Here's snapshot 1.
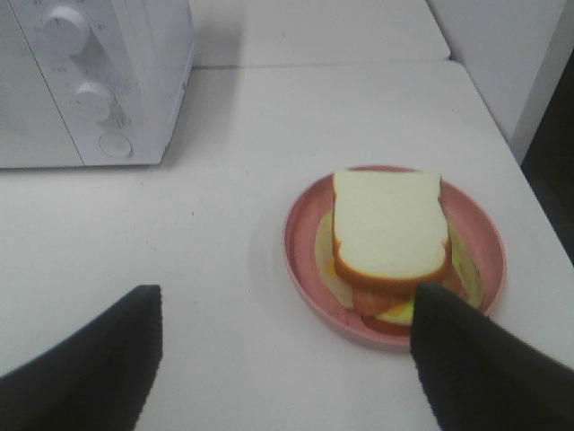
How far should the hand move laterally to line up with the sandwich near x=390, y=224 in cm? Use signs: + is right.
10.0
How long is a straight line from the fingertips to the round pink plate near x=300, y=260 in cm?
31.6
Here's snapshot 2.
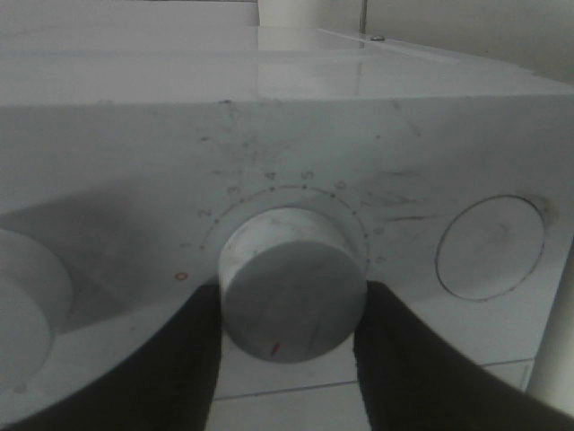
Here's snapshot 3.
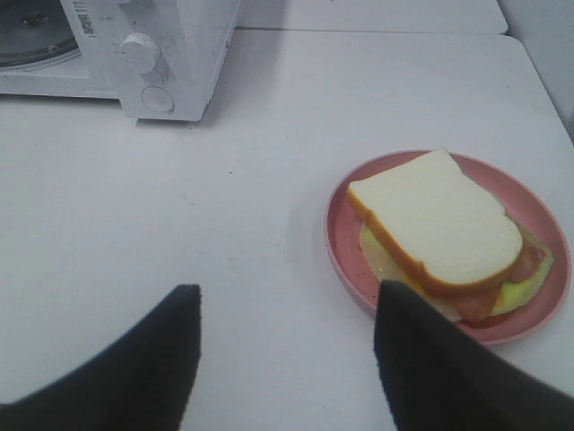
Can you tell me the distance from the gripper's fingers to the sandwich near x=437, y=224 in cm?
27.3
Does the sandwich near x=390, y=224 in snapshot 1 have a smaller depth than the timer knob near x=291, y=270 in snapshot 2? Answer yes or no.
No.
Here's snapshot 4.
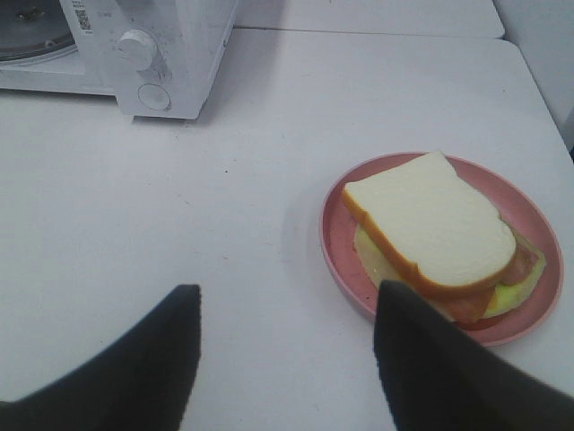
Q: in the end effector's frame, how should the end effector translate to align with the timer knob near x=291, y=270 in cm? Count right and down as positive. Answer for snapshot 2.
(0.1, -1.9)
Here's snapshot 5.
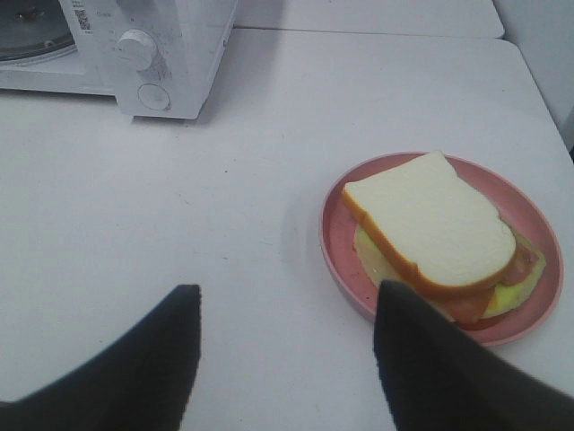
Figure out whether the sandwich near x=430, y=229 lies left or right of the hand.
right
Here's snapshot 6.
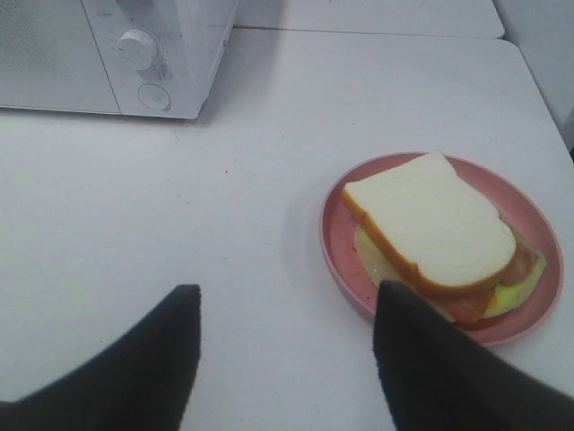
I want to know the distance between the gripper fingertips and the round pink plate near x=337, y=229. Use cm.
30.2
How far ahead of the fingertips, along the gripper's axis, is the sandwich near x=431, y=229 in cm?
22.8
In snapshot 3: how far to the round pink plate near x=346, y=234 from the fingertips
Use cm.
30.1
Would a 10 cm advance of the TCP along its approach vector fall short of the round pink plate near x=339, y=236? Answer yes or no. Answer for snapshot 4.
Yes.
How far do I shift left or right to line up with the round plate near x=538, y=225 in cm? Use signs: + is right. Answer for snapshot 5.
23.3
